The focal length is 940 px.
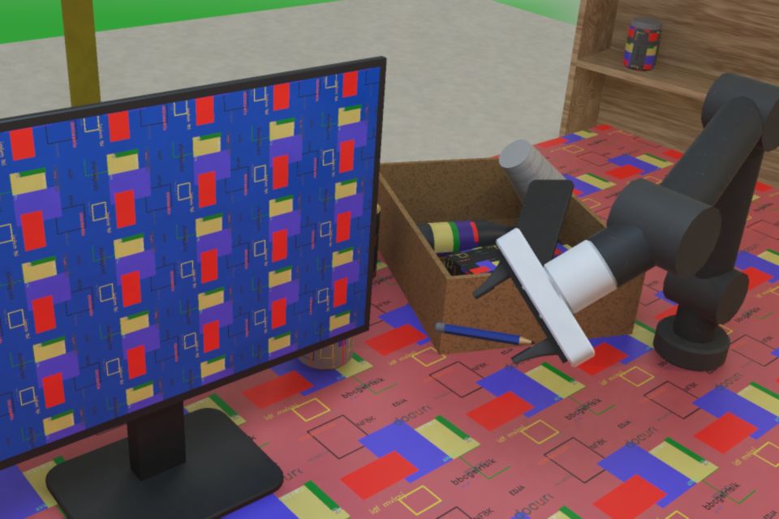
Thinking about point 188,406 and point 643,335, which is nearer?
point 188,406

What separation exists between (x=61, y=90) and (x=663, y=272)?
3.88 meters

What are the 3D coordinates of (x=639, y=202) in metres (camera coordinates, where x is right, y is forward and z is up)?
(0.250, 0.943, 0.057)

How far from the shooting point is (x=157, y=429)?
1008 mm

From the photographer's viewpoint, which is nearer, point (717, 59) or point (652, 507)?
point (652, 507)

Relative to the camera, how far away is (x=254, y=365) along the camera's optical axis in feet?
3.44

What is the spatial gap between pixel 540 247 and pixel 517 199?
0.33 meters

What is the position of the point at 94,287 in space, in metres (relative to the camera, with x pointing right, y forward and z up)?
(-0.274, 0.874, -0.026)

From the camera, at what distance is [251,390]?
1.20 metres

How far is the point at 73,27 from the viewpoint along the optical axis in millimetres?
3672

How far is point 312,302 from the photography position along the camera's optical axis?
41.95 inches

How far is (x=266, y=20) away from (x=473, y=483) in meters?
5.49

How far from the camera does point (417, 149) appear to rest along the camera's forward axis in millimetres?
4305

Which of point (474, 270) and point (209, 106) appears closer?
point (209, 106)

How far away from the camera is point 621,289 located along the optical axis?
133.2cm

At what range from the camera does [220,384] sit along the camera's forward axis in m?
1.03

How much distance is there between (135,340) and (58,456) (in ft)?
0.77
